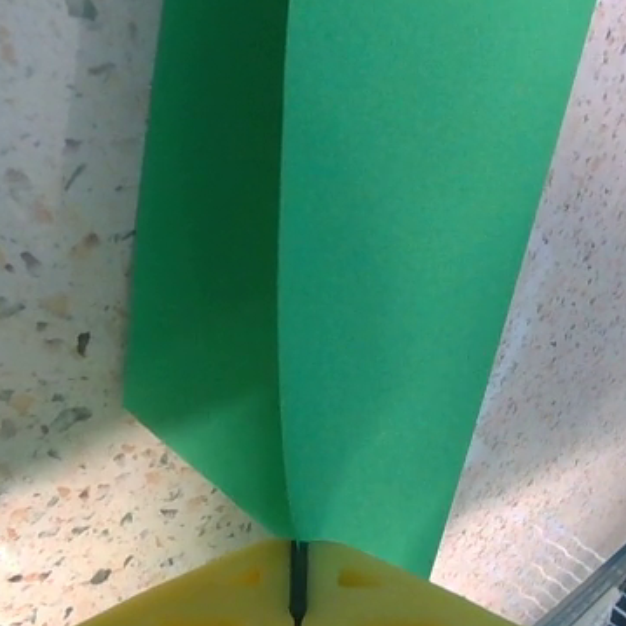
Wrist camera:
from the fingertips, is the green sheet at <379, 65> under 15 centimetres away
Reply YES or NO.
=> YES
